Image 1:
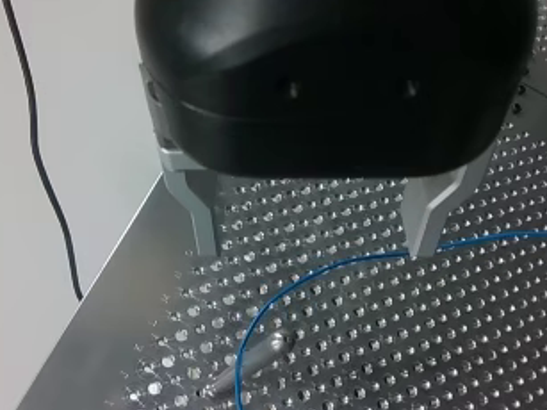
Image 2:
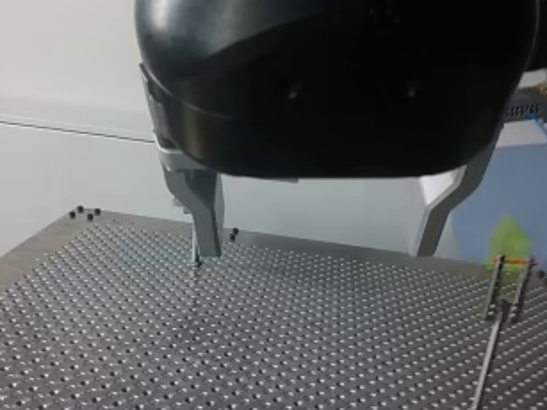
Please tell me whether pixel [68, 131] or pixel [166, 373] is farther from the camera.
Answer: pixel [68, 131]
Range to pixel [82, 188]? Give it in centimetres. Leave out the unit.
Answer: 143.9
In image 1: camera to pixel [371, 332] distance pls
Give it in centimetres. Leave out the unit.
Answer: 43.1
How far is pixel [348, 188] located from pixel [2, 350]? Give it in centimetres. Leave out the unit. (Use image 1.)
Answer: 71.9
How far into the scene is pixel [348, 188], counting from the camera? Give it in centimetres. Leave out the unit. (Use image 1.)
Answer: 48.4
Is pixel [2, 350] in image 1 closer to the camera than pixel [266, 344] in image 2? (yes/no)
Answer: No.
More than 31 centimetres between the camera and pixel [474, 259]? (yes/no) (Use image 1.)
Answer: Yes.
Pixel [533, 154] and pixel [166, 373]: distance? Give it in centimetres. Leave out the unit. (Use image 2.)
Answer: 105.1
